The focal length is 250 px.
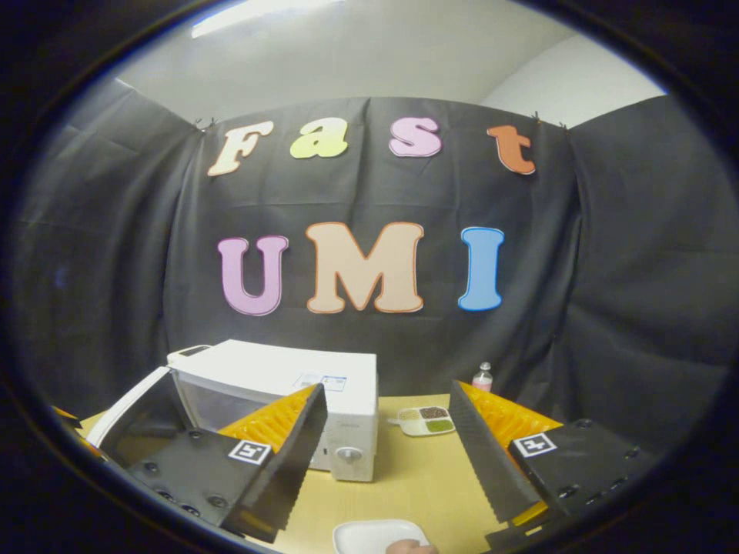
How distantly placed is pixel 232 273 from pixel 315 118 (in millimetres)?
737

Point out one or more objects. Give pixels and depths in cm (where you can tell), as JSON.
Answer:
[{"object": "small bottle", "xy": [482, 377], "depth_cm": 62.2}, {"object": "microwave", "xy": [305, 379], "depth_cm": 41.4}, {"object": "plate", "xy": [378, 532]}]

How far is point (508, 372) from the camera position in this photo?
0.772 m

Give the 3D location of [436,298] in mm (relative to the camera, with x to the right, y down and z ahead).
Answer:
(219, 81, 778)

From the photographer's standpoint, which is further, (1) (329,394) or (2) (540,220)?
(2) (540,220)

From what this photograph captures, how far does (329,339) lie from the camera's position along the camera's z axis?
772 mm

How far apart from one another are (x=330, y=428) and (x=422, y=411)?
430mm

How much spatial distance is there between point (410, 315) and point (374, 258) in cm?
23.5

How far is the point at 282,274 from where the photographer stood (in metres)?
0.753

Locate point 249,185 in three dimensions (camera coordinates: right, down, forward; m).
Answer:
(-0.434, -0.373, 0.751)

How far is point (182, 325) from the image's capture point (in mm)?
693

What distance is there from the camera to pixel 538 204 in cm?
74.2

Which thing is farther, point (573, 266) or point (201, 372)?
point (573, 266)

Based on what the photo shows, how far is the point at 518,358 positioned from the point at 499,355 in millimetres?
98

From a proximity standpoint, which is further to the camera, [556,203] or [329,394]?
[556,203]

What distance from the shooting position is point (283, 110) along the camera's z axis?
77.4 centimetres

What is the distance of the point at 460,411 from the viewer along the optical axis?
11.5 centimetres

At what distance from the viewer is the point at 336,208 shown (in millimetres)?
768
